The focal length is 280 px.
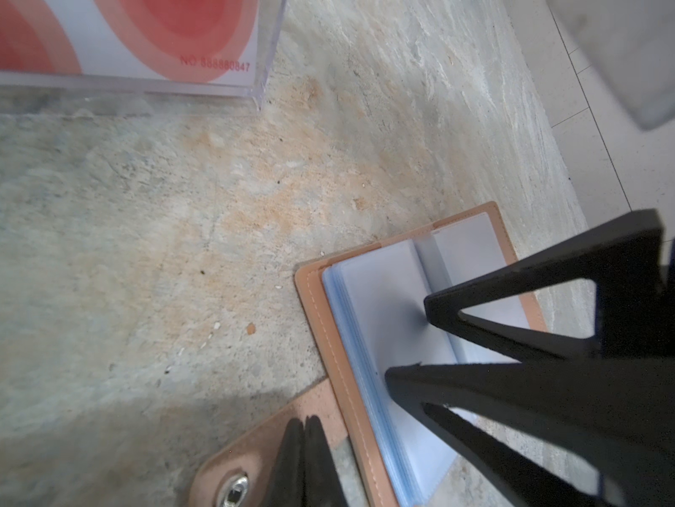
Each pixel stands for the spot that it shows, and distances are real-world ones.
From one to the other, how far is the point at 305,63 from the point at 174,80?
7.5 cm

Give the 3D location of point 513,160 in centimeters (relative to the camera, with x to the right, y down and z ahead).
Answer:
(18.5, -9.2, 33.2)

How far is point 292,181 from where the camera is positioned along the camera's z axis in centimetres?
12.2

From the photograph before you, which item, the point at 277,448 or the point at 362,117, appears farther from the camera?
the point at 362,117

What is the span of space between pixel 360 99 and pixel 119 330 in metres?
0.163

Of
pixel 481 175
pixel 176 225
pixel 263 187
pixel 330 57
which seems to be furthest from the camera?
pixel 481 175

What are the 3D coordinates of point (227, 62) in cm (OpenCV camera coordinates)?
(-4.2, -6.7, 10.5)

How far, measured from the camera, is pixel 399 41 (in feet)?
0.750

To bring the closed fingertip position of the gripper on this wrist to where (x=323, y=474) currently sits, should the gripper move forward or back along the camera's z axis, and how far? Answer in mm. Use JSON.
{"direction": "back", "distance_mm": 25}

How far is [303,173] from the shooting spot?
127 mm

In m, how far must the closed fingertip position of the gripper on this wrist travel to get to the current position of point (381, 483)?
0.038

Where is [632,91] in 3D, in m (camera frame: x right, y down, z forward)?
(0.457, -0.236, 0.517)

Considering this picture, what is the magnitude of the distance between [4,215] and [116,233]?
0.91 inches

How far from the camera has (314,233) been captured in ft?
0.398

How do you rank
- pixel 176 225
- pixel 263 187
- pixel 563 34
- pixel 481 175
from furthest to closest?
pixel 563 34
pixel 481 175
pixel 263 187
pixel 176 225

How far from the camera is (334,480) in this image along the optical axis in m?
0.065

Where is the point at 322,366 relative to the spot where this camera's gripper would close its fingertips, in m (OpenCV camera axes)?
(0.005, -0.015, 0.012)

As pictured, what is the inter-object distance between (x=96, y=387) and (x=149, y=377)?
1.2 centimetres

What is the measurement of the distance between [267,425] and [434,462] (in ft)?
0.271

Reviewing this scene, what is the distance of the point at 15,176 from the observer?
6.3cm

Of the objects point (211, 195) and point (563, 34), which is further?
point (563, 34)

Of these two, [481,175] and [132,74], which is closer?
[132,74]

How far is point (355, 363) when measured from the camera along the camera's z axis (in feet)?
0.366

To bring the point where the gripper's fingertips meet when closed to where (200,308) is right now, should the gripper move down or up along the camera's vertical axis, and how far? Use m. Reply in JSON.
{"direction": "up", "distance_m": 0.038}

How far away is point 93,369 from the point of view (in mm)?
63

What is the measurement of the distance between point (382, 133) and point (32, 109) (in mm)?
157

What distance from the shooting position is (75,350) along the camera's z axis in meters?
0.062
